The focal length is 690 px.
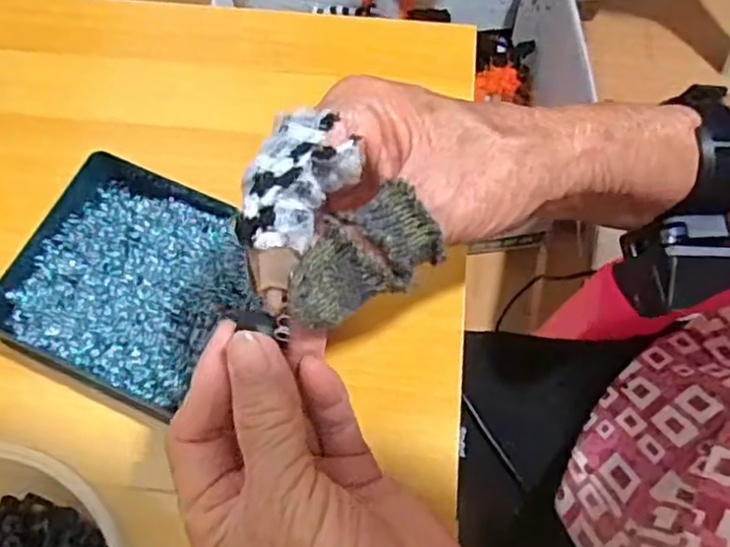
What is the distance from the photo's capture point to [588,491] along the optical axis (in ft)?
1.19

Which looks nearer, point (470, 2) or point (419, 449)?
point (419, 449)

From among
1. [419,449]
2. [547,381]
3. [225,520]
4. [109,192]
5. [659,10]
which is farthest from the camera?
[659,10]

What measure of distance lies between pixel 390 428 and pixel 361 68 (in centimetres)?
22.4

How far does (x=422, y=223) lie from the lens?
0.741 feet

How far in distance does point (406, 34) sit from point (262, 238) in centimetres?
25.6

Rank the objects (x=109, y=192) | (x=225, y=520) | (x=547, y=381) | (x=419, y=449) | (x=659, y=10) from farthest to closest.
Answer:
(x=659, y=10)
(x=547, y=381)
(x=109, y=192)
(x=419, y=449)
(x=225, y=520)

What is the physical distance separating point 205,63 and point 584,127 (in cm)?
25.7

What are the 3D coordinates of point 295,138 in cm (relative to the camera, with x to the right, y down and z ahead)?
(-2.3, -4.5, 23.0)

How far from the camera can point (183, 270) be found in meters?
0.35

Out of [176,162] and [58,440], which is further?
[176,162]

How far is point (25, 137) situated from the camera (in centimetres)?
40.7

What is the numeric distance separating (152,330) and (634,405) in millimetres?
258

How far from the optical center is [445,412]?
34.1 centimetres

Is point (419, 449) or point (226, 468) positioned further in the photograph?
point (419, 449)

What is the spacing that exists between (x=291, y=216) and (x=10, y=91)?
28.3cm

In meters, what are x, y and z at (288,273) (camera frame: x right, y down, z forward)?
(-0.026, 0.000, 0.235)

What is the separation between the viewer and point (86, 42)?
432mm

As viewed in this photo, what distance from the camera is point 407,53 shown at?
43.4 cm

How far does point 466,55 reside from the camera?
0.43 meters

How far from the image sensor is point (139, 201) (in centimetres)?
36.5

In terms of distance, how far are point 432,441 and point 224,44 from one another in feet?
0.89

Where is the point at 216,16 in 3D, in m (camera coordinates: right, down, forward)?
(-0.094, -0.162, 0.436)
